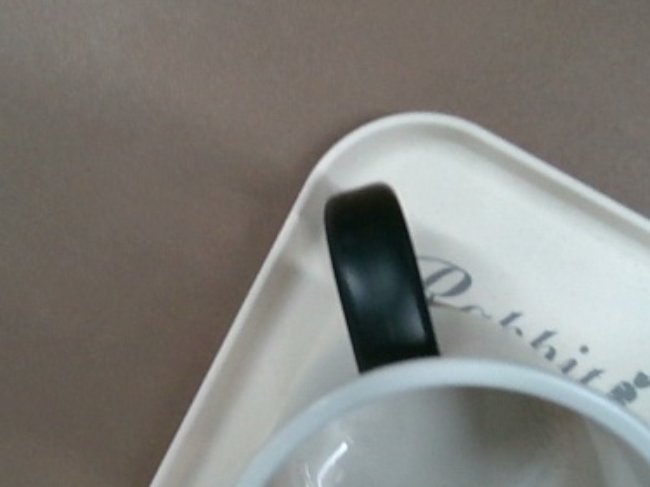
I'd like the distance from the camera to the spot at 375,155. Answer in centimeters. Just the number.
19.0
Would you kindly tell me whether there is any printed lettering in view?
Yes, there is.
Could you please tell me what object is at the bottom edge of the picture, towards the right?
A mug
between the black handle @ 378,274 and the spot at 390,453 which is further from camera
spot at 390,453
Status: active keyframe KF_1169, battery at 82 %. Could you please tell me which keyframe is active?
The active keyframe is KF_1169.
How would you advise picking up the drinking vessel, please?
Please grip it gently by its handle and keep it upright while lifting.
